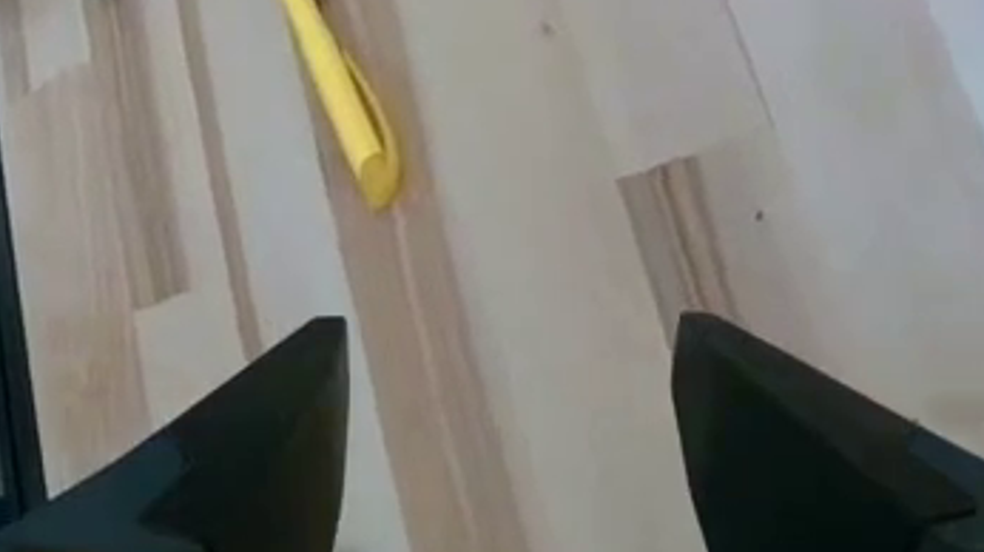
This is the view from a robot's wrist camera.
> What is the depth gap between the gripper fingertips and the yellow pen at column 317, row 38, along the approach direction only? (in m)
0.202 m
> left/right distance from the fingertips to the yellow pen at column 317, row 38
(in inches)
1.7 in left
